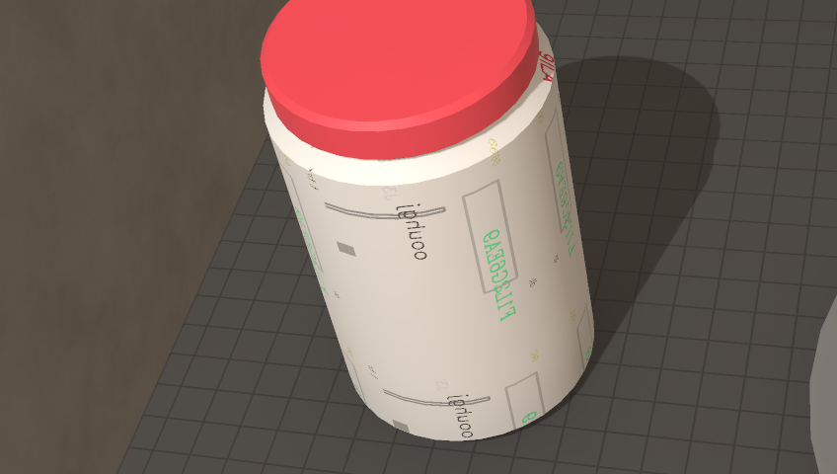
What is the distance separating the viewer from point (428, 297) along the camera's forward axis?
494mm

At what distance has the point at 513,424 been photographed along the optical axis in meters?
0.545

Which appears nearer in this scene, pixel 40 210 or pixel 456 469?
pixel 456 469

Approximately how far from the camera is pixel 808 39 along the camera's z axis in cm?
66.3

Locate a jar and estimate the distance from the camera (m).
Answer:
(434, 204), 0.465 m

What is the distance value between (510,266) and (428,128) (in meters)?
0.065

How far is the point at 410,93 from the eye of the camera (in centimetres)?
45.4

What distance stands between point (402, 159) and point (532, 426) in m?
0.137

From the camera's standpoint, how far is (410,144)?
0.452 meters

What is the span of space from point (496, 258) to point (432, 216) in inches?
1.20

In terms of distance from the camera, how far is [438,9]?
1.567 feet

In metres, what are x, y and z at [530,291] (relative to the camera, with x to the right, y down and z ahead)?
(0.035, 0.017, 0.507)

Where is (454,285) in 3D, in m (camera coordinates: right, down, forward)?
(0.011, 0.015, 0.491)

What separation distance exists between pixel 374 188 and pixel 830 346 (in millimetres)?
171

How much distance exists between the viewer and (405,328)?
50.7cm

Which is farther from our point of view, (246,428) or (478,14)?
(246,428)

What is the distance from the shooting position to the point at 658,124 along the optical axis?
0.645m

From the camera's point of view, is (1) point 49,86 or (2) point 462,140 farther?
(1) point 49,86
